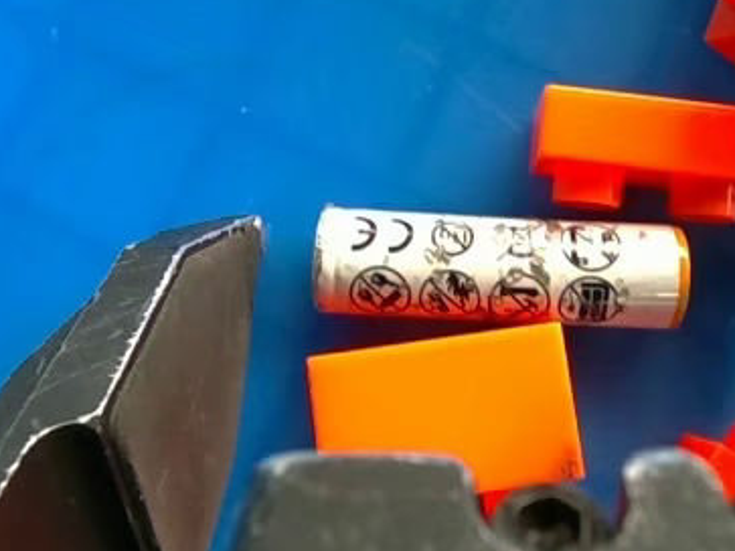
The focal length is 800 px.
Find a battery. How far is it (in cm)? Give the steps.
Location: (385, 262)
Edge pixels: (314, 259), (690, 280)
Size in the image = √((690 − 314)² + (280 − 259)²) = 377 px
True size ≈ 4.7 cm
Distance from the camera = focal length × true size / size in the image = 800 × 4.7 / 377 = 10.0 cm
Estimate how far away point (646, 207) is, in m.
0.11
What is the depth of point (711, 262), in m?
0.11
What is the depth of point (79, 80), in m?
0.11
